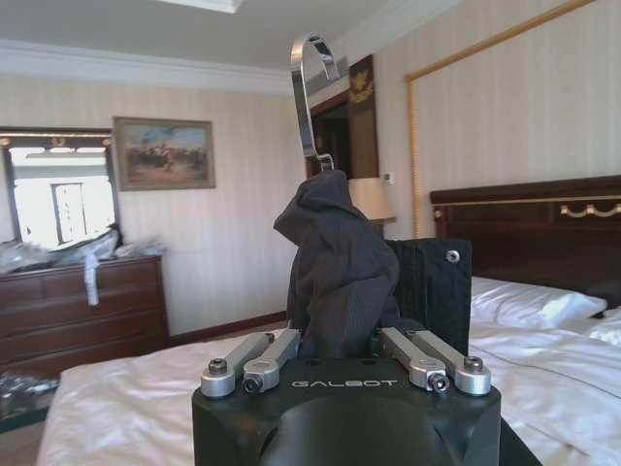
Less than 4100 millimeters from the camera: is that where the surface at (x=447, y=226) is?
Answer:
Yes
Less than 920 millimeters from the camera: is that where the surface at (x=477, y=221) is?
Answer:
No
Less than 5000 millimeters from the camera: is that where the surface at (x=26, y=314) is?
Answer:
Yes
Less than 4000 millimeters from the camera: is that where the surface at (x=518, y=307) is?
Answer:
Yes
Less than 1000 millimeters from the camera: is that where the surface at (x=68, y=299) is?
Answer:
No
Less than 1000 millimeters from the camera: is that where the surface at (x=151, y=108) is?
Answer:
No
